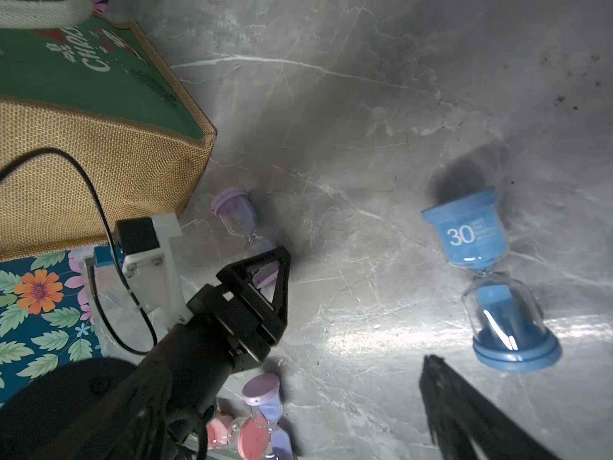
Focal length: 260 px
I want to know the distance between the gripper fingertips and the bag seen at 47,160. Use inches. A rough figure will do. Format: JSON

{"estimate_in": 11}

